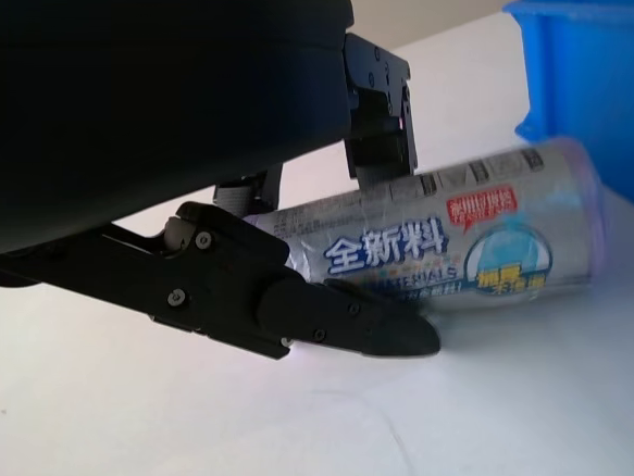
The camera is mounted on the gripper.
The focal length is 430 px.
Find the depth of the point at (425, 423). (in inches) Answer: Estimated at 5 in.
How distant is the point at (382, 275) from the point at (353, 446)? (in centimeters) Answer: Best guess: 6 cm.
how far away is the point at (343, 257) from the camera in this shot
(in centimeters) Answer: The point at (343, 257) sits about 14 cm away.
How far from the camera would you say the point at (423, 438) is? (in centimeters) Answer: Depth: 13 cm.
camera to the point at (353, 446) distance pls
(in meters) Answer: Roughly 0.14 m.
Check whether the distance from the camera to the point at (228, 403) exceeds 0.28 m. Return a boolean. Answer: False
